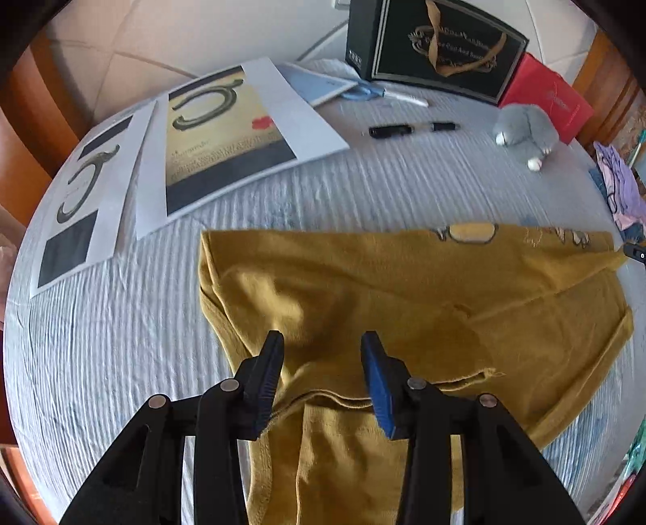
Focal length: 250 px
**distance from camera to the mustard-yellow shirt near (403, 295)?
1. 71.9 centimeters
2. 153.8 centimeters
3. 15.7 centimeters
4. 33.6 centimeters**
3. 15.7 centimeters

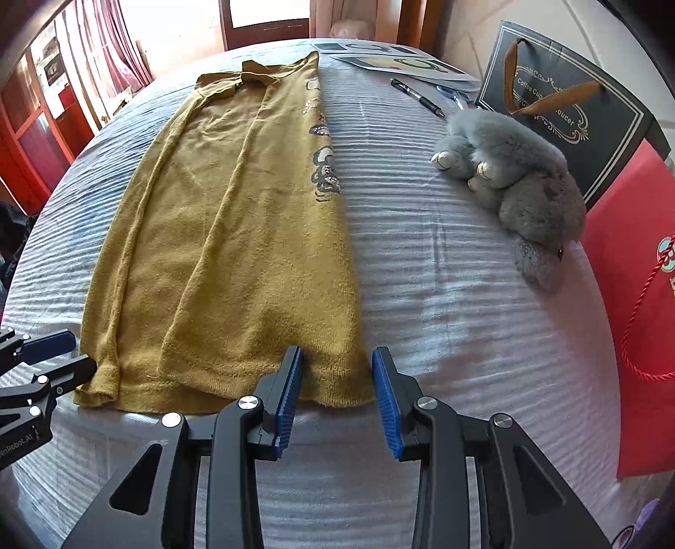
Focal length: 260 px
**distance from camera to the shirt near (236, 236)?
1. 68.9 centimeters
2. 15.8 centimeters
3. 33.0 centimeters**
2. 15.8 centimeters

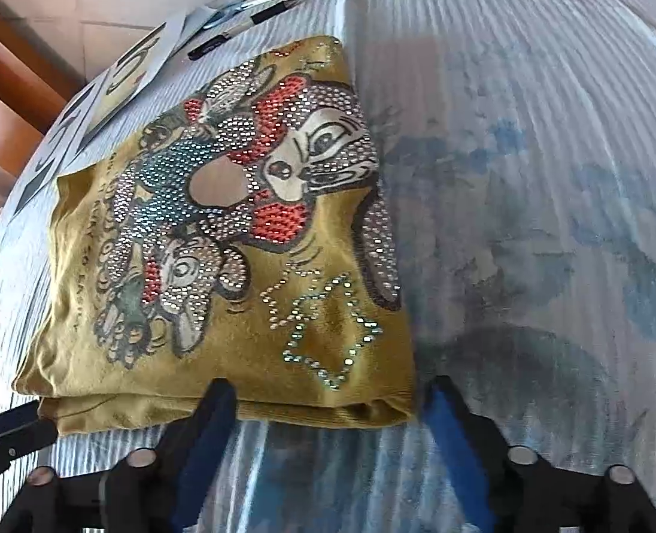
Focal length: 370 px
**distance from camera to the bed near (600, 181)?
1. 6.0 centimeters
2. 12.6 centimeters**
2. 12.6 centimeters

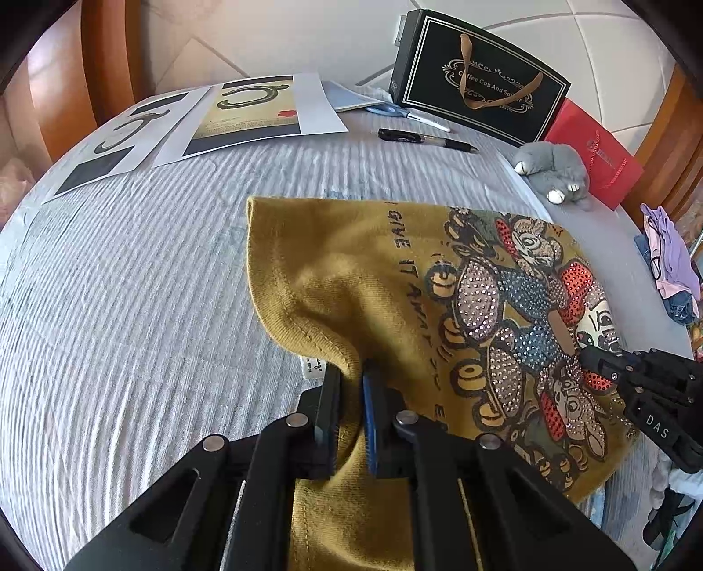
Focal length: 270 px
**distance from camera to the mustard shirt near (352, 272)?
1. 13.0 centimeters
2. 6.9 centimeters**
1. 13.0 centimeters

